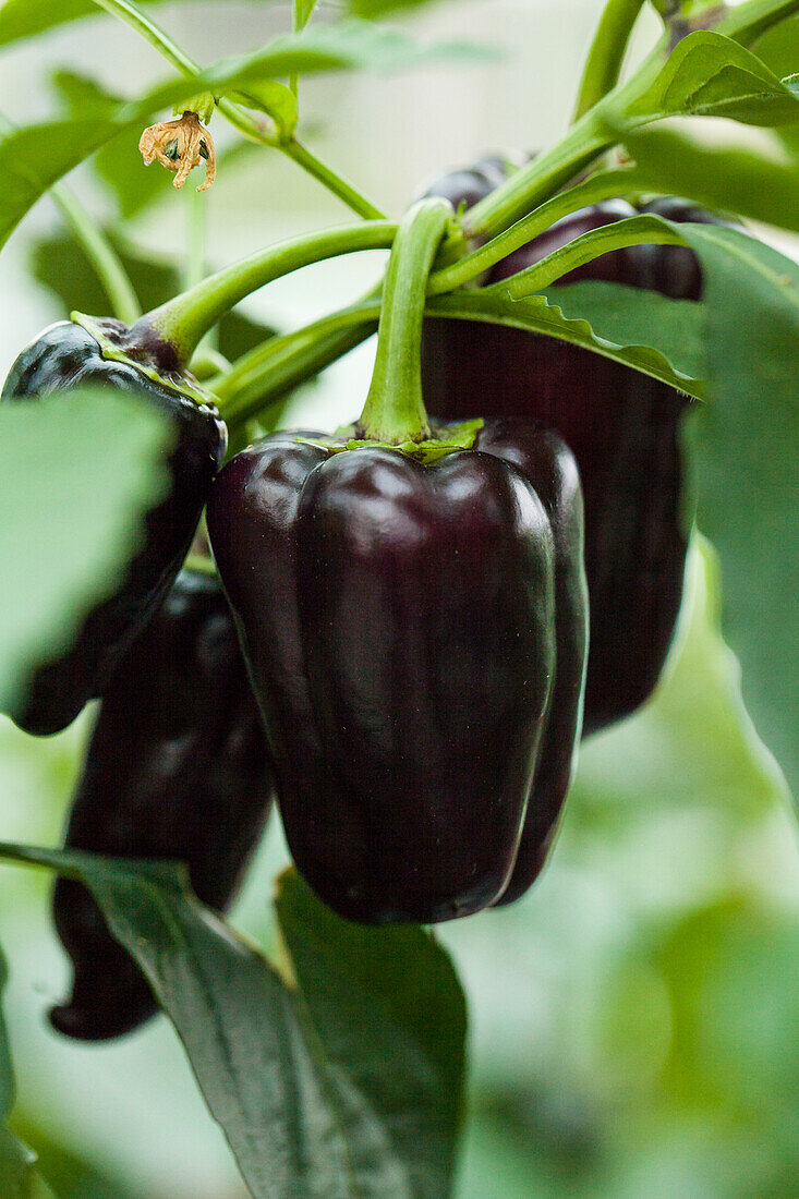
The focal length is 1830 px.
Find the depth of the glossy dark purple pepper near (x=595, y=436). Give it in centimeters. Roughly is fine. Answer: 35 cm
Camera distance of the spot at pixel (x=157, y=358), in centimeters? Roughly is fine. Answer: 30 cm
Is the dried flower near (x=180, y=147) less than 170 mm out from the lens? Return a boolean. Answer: False
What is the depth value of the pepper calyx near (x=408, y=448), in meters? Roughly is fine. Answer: 0.31 m
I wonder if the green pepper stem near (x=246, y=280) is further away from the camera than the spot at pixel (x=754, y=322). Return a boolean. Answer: True
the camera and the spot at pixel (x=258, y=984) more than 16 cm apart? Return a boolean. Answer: True
